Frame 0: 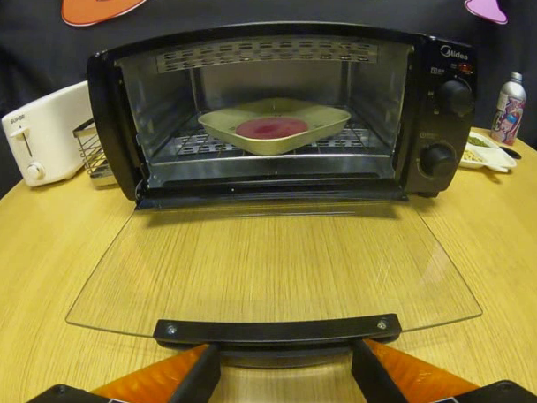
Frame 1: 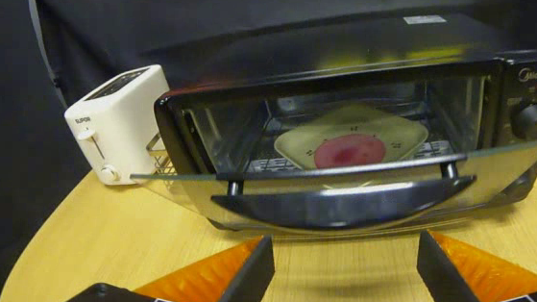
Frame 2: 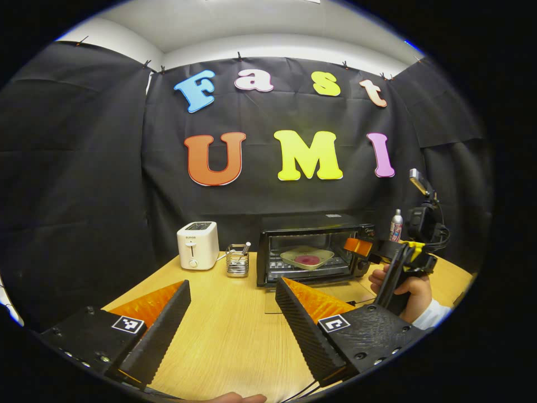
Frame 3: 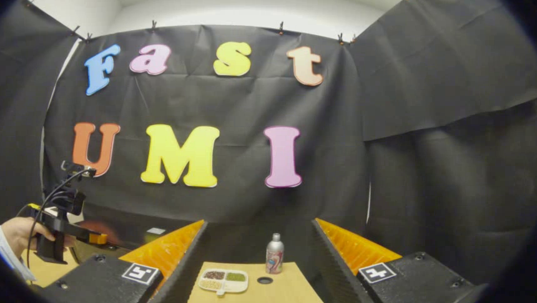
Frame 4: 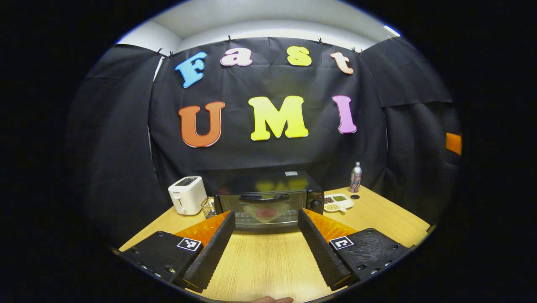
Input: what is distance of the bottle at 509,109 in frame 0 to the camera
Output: About 35.7 centimetres
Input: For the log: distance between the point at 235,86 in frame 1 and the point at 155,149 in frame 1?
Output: About 23.7 centimetres
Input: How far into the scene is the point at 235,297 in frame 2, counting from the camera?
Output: About 38.8 centimetres
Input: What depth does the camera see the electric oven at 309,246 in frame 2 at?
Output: About 59.6 centimetres
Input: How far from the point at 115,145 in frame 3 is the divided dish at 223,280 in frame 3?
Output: About 81.2 centimetres
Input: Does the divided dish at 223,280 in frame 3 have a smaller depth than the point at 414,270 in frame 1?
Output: No
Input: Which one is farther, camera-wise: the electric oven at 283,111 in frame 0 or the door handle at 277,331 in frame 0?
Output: The electric oven
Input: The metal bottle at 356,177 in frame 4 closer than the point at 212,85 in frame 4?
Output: Yes
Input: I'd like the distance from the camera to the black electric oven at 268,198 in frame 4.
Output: About 33.4 centimetres
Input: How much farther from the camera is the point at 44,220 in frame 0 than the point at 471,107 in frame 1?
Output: 7.8 centimetres
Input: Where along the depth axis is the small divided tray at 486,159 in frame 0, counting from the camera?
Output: About 31.3 centimetres
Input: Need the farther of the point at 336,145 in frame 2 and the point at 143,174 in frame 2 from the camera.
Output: The point at 336,145 in frame 2
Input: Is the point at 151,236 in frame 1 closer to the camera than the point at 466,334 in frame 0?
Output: No
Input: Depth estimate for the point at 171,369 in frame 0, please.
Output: About 10.2 centimetres
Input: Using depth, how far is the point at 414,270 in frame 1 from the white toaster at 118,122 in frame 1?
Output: About 42.1 centimetres
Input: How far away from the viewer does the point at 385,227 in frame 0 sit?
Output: About 23.5 centimetres
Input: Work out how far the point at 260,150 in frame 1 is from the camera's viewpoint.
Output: About 37.0 centimetres
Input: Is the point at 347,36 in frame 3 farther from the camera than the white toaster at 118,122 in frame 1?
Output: Yes
